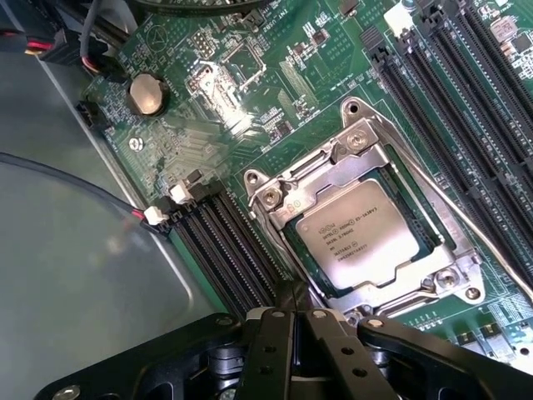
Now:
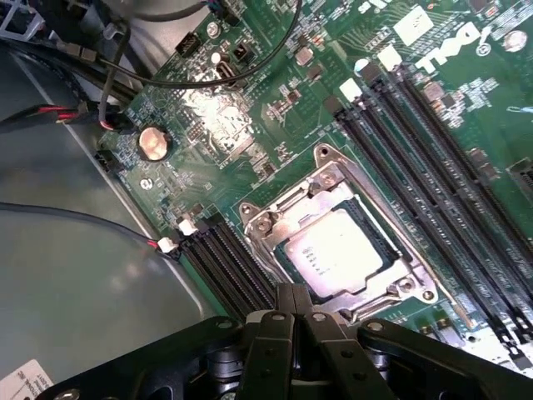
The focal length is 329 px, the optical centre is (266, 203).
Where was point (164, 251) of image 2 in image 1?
[151, 223]
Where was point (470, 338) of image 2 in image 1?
[522, 350]
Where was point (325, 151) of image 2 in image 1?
[354, 107]
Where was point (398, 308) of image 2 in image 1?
[433, 308]
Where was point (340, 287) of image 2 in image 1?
[362, 278]
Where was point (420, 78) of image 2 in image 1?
[486, 13]
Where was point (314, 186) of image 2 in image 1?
[339, 149]
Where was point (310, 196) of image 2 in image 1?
[333, 162]
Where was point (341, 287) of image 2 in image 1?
[363, 277]
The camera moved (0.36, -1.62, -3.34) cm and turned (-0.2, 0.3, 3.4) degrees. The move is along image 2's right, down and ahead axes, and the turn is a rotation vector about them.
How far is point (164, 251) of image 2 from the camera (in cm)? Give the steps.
Same point in image 1: (151, 223)
Lens distortion: small
With the camera's turn undone = (151, 223) rotated by (0.2, -0.3, -3.4) degrees = (150, 229)
Shift in y = 229 − 251 = -22 px
Pixels from centre = 229 − 203 = 26 px
Depth = (focal length × move down − pixels from centre × move ahead) ÷ shift = (329 × (-1.62) − 26 × (-3.34)) ÷ (-22) = (-532.98 − (-86.84)) ÷ (-22) = -446.14 ÷ (-22) = 20.3 cm
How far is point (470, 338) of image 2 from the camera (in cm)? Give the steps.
Same point in image 1: (522, 350)
Lens distortion: small
With the camera's turn undone = (522, 350) rotated by (0.2, -0.3, -3.4) degrees = (527, 333)
Shift in x = 527 − 470 = 57 px
Pixels from centre = 527 − 266 = 261 px
Depth = (focal length × move right − pixels from centre × move ahead) ÷ shift = (329 × 0.36 − 261 × (-3.34)) ÷ 57 = (118.44 − (-871.74)) ÷ 57 = 990.18 ÷ 57 = 17.4 cm
